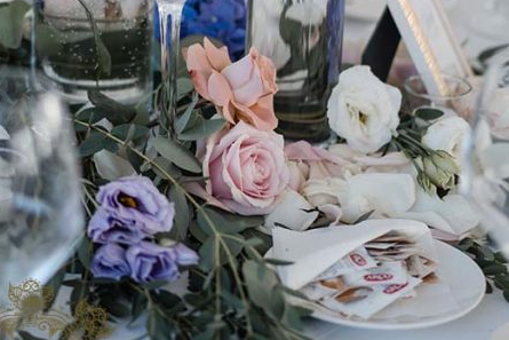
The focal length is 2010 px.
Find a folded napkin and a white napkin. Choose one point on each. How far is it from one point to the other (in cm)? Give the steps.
Folded napkin: pixel (365, 268), depth ≈ 126.9 cm
White napkin: pixel (348, 239), depth ≈ 127.3 cm
Offset in the image plane ≈ 2.0 cm
Depth offset = 127.3 - 126.9 = 0.4 cm
Straight-line distance = sqrt(offset in the image plane^2 + depth offset^2) = sqrt(2.0^2 + 0.4^2) = 2.0 cm
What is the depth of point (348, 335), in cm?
124.5
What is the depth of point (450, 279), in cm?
128.0
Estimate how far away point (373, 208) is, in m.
1.338
